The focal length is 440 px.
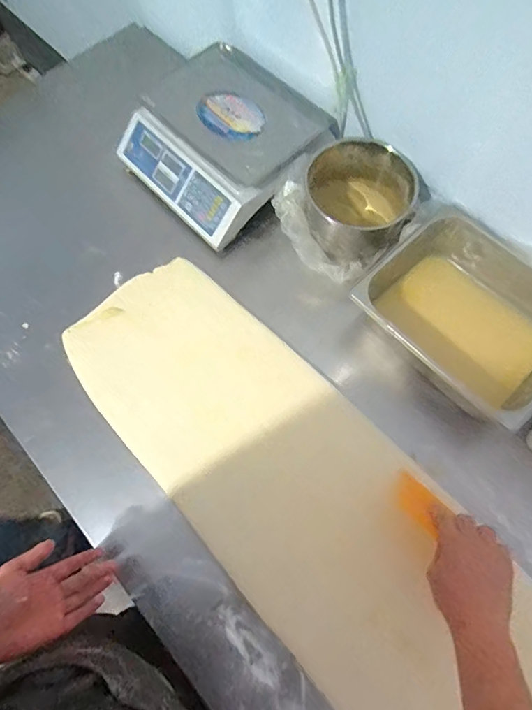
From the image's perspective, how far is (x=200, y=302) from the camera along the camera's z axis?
2.749 ft

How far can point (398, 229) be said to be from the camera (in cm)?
80.6

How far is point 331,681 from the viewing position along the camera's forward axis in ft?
2.011

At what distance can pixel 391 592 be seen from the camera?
0.641m

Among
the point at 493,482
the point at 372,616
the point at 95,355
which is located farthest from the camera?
the point at 95,355

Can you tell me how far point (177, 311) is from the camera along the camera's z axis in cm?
83.8

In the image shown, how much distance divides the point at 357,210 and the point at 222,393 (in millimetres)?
450

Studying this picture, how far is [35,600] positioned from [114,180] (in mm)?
889

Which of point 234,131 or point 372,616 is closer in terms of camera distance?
point 372,616

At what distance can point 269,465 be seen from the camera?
74.7cm

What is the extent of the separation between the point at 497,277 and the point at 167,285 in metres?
0.602

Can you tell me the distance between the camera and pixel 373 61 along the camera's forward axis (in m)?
0.769

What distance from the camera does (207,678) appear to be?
0.619 metres

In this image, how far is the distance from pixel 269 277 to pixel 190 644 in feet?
2.136

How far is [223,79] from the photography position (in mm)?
917

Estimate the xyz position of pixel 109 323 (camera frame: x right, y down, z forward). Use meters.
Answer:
(-0.293, -0.060, 0.831)

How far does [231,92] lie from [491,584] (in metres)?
0.944

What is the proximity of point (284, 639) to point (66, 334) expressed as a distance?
24.70 inches

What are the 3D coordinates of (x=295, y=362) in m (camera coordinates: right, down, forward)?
(0.052, 0.013, 0.778)

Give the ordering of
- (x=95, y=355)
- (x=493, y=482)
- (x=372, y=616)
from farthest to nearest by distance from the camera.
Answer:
(x=95, y=355)
(x=493, y=482)
(x=372, y=616)

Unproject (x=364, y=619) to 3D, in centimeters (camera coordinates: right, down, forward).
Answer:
(14.1, 38.1, 63.6)

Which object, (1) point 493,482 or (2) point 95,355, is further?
(2) point 95,355

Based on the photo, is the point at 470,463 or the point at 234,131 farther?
the point at 234,131
